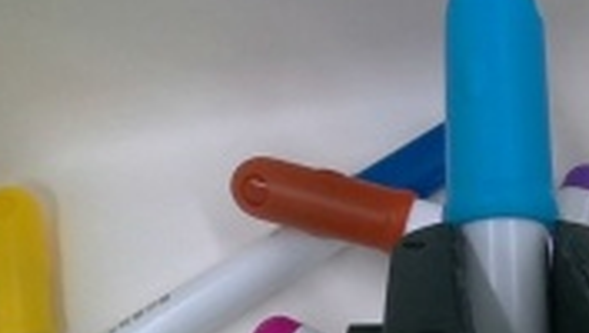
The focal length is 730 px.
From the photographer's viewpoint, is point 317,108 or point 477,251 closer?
point 477,251

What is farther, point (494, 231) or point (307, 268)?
point (307, 268)

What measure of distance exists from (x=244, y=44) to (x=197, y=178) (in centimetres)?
4.2

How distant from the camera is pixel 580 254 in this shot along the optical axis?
0.08m

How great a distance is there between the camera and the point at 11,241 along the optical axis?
0.21 metres

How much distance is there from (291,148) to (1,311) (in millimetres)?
87

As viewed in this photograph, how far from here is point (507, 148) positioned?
9.4 centimetres

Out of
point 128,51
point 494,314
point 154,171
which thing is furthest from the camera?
point 154,171

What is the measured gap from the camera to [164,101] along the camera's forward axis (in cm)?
21.9

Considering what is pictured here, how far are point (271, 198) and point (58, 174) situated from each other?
0.07 m

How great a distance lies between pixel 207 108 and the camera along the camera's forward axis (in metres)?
0.22

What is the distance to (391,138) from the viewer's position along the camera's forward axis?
0.702 ft

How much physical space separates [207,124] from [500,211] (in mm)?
141

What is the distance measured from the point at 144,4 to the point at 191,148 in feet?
0.16

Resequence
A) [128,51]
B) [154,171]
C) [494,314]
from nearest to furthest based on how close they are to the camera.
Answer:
[494,314]
[128,51]
[154,171]

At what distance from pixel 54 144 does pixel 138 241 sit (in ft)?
0.12

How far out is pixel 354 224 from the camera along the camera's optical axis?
0.18 metres

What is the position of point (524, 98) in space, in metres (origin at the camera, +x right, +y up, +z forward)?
(0.032, 0.010, 0.097)

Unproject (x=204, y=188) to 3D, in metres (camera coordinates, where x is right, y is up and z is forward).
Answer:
(-0.025, -0.007, 0.219)

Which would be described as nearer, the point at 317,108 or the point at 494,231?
the point at 494,231

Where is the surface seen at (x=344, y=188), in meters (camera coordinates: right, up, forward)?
(0.013, -0.005, 0.182)

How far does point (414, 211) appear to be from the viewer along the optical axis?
0.18 meters

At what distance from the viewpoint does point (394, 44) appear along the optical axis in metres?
0.21
